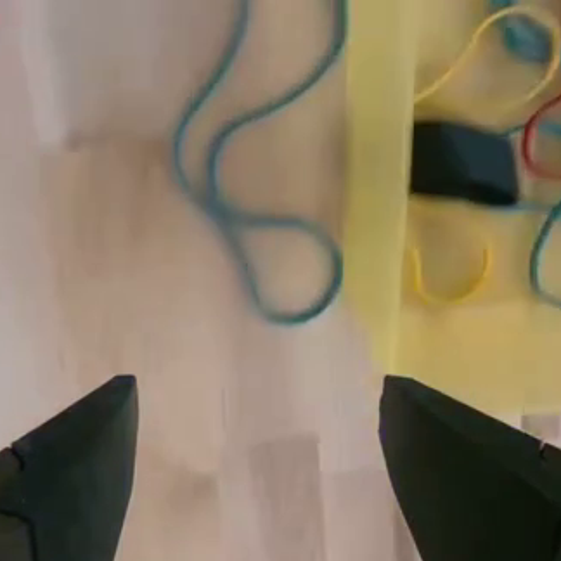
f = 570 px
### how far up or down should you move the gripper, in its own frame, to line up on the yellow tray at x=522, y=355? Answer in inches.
down by 1.6

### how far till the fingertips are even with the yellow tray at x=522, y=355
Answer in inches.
4.3

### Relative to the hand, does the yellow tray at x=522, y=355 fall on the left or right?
right

